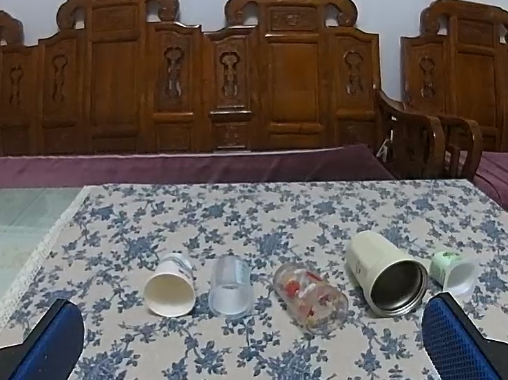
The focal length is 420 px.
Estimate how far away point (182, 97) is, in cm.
162.3
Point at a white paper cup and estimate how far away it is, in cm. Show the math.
Location: (168, 289)
Opposite edges: (143, 288), (194, 282)
Apparent size = √((194 − 143)² + (288 − 282)²) = 51 px
Actual size ≈ 7.1 cm
Distance from the camera = focal length × actual size ÷ apparent size = 420 × 7.1 ÷ 51 = 58.5 cm
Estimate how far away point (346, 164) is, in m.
1.467
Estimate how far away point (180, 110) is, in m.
1.628
